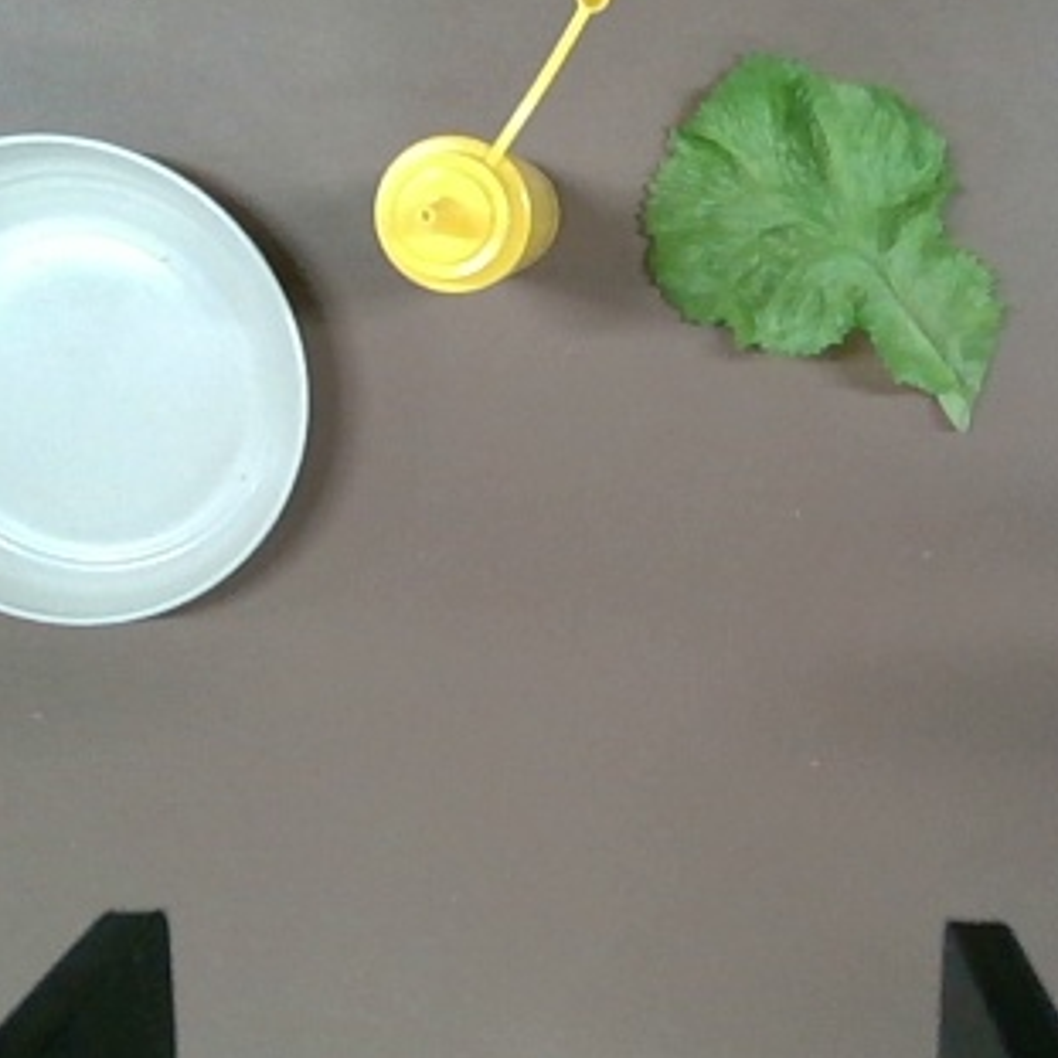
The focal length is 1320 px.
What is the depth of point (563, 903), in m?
0.596
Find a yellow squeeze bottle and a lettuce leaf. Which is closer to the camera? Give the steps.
Yellow squeeze bottle: at (467, 212), depth ≈ 38.8 cm
Lettuce leaf: at (801, 192), depth ≈ 52.3 cm
Compare the depths: 38.8 < 52.3
Answer: yellow squeeze bottle
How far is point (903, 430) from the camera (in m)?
0.555
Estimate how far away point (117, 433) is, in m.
0.548
